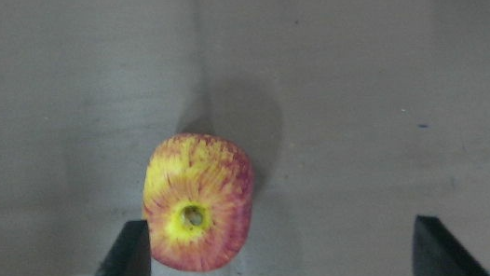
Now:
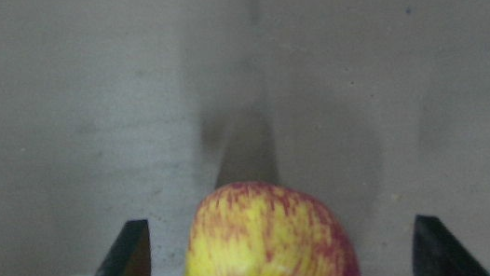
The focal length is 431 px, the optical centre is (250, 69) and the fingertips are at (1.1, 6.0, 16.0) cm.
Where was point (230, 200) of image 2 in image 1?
[175, 138]
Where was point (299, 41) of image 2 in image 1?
[226, 43]
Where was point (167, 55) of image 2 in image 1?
[141, 53]
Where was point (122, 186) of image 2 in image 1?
[112, 140]
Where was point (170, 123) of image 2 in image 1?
[144, 98]
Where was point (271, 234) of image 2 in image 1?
[194, 153]
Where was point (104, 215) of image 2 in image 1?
[101, 161]
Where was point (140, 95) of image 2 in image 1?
[123, 80]
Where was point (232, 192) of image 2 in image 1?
[177, 135]
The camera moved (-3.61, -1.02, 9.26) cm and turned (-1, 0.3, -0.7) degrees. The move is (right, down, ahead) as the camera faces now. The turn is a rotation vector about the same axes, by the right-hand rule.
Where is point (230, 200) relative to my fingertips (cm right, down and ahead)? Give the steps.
In image 1: (175, 138)
Lens distortion: small
Without the rotation = (175, 138) rotated by (1, -0.3, 0.7) degrees = (172, 129)
Parallax in y = 129 - 200 = -71 px
Pixels from centre = 129 - 69 = 60 px
Depth = (focal length * move down - pixels from centre * move ahead) / parallax = (431 * (-1.02) - 60 * 9.26) / (-71) = (-439.62 - 555.6) / (-71) = -995.22 / (-71) = 14.0 cm
Right of the camera = (x - centre x) * depth / focal length = (230 - 250) * 14.0 / 431 = -0.6 cm
Down from the camera = (y - centre y) * depth / focal length = (200 - 69) * 14.0 / 431 = 4.3 cm
From the fingertips = (right, down, depth) - fingertips = (-0.6, 4.3, 14.0) - (1.1, 6.0, 16.0) = (-1.7, -1.7, -2.0) cm
Between the fingers? no
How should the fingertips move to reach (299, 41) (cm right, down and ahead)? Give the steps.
In image 1: (226, 43)
Lens distortion: small
Without the rotation = (226, 43) rotated by (1, -0.3, 0.7) degrees = (224, 35)
Parallax in x = 224 - 299 = -75 px
Pixels from centre = 224 - 250 = -26 px
Depth = (focal length * move right - pixels from centre * move ahead) / parallax = (431 * (-3.61) - (-26) * 9.26) / (-75) = (-1555.91 - (-240.76)) / (-75) = -1315.15 / (-75) = 17.5 cm
Right of the camera = (x - centre x) * depth / focal length = (299 - 250) * 17.5 / 431 = 2.0 cm
Down from the camera = (y - centre y) * depth / focal length = (41 - 69) * 17.5 / 431 = -1.1 cm
From the fingertips = (right, down, depth) - fingertips = (2.0, -1.1, 17.5) - (1.1, 6.0, 16.0) = (0.9, -7.1, 1.5) cm
Between the fingers? no
